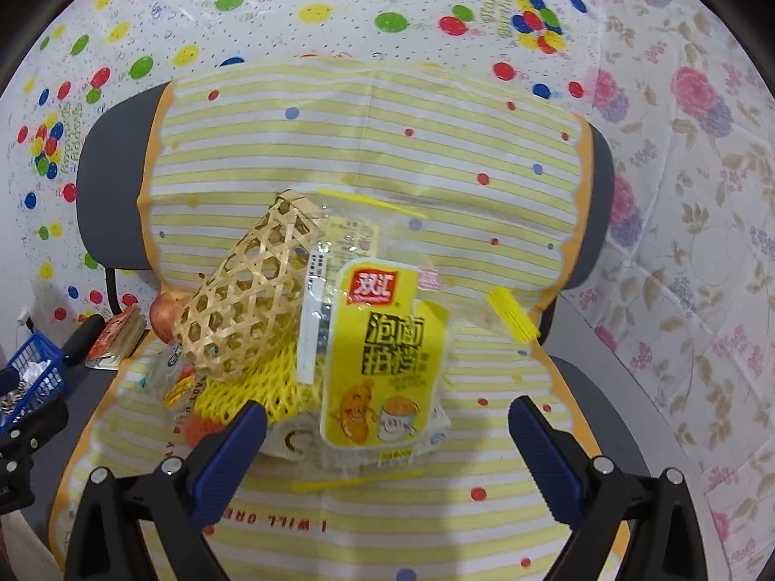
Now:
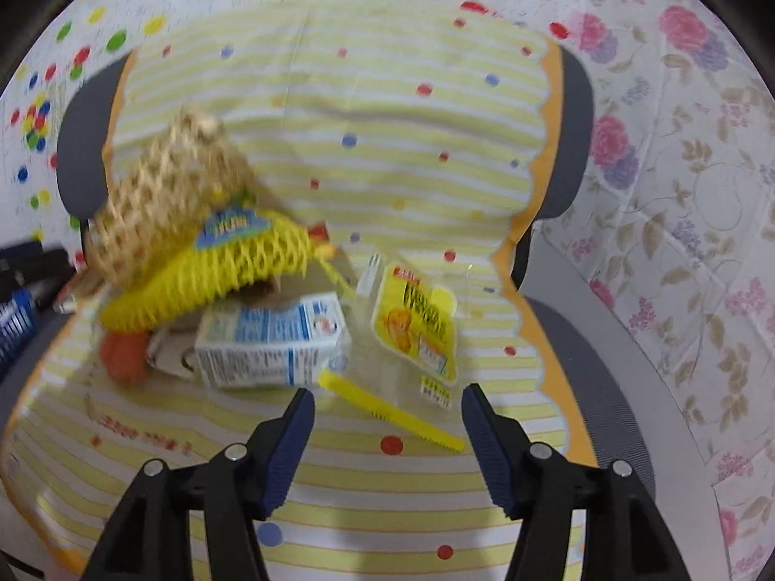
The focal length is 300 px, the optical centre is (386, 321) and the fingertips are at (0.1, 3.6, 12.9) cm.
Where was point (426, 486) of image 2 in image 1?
[505, 520]
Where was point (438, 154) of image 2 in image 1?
[490, 239]
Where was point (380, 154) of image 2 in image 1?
[440, 238]
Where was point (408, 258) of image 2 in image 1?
[453, 327]
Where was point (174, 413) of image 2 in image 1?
[293, 495]
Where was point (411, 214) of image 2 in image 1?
[460, 290]
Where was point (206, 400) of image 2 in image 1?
[325, 480]
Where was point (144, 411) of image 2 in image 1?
[256, 495]
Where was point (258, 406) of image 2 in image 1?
[380, 480]
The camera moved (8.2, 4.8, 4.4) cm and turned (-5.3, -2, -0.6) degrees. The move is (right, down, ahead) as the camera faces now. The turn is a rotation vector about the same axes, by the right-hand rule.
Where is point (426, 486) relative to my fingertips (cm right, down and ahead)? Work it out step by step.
In image 1: (505, 520)
Lens distortion: too large to triangulate
Estimated depth: about 16.6 cm
Right of the camera: about 2.5 cm
Down from the camera: about 10.3 cm
Offset = (right, down, depth) - fingertips = (2.5, 10.3, 16.6) - (0.1, 3.6, 12.9) = (2.4, 6.7, 3.7) cm
Between the fingers? no
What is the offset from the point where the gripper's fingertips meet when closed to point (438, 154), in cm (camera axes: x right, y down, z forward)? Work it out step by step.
In image 1: (490, 239)
Lens distortion: large, but it has little effect on this depth
Corrected for the turn = (490, 239) rotated by (5.3, 2, 0.6) degrees = (506, 208)
Parallax in x = 506 - 438 = 68 px
Pixels from centre = 506 - 386 = 120 px
Depth = (focal length * move right - pixels from centre * move ahead) / parallax = (300 * 8.2 - 120 * 4.4) / 68 = (2460 - 528) / 68 = 1932 / 68 = 28.4 cm
Right of the camera: about 5.6 cm
Down from the camera: about -18.0 cm
Offset = (right, down, depth) - fingertips = (5.6, -18.0, 28.4) - (0.1, 3.6, 12.9) = (5.5, -21.6, 15.5) cm
Between the fingers? no
